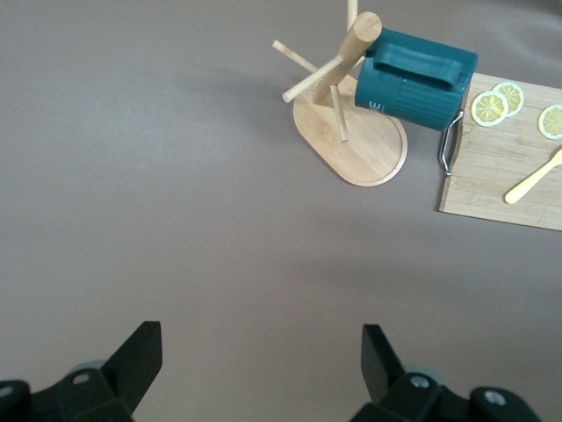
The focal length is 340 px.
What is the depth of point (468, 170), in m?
0.59
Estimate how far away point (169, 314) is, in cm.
61.2
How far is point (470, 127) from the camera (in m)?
0.58
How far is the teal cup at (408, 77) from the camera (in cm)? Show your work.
Actual span ≈ 9.5 cm
Opposite edges: (363, 63), (463, 94)
Span in pixels = √((463 - 363)² + (94 - 63)²) = 105 px
Distance from the camera = focal length · actual span / span in pixels = 340 · 9.5 / 105 = 30.8 cm
